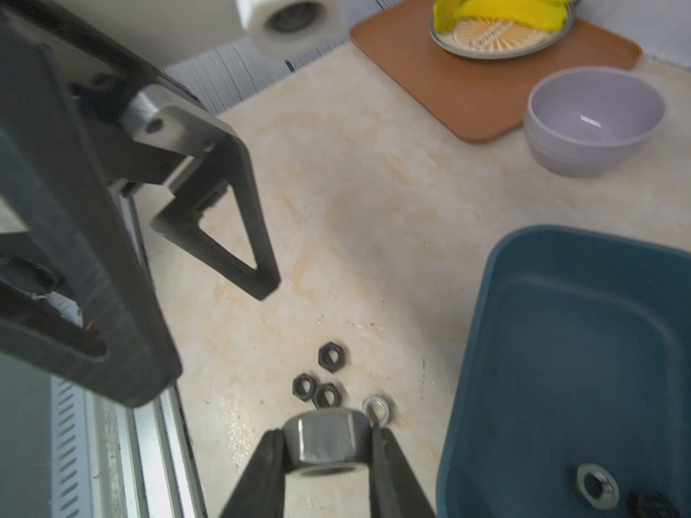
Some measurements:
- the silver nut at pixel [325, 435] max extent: 22 millimetres
